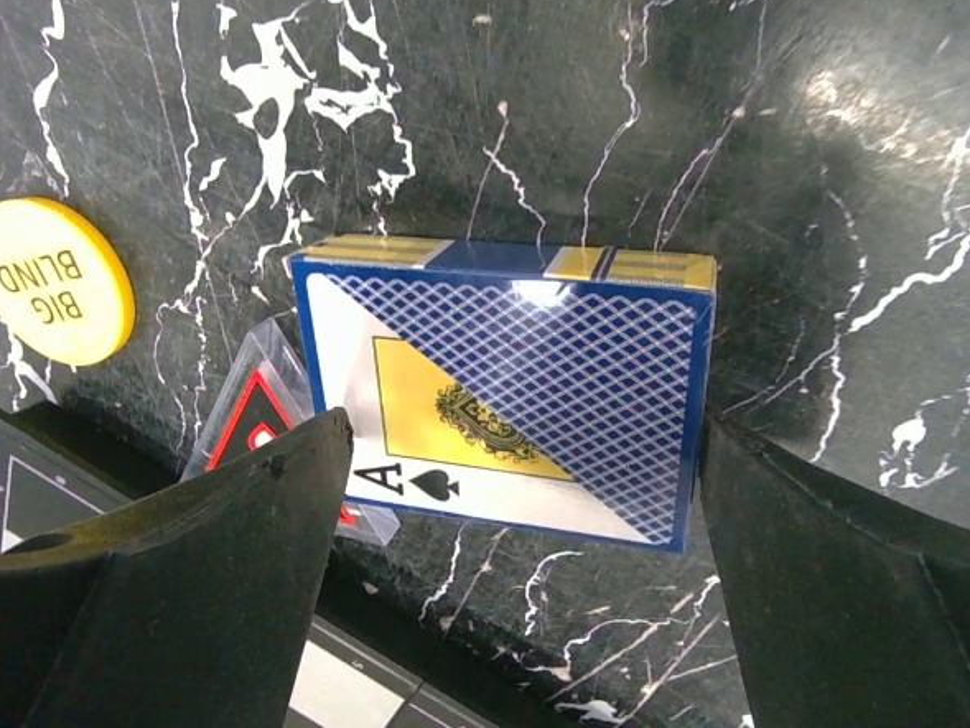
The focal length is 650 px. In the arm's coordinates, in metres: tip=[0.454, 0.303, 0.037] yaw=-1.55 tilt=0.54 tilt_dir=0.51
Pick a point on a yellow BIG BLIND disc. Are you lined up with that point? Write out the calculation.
Yellow BIG BLIND disc: at (66, 295)
Spot straight below the gripper: (519, 425)
Gap right in the picture ≈ -0.138 m
Gap up in the picture ≈ 0.016 m
Picture right, in the arm's axes = (cos(yaw), sin(yaw)) = (cos(-1.55), sin(-1.55)) = (0.021, -1.000)
Picture up, in the arm's axes = (-sin(yaw), cos(yaw)) = (1.000, 0.021)
Move = gap right × picture right + gap up × picture up = -0.138 × (0.021, -1.000) + 0.016 × (1.000, 0.021) = (0.013, 0.138) m
Goal = tip + move = (0.454, 0.303) + (0.013, 0.138) = (0.467, 0.441) m
Length of the move = √(0.013² + 0.138²) = 0.139 m
Lined up (within 0.02 m)? 0.139 ≥ 0.02, so no
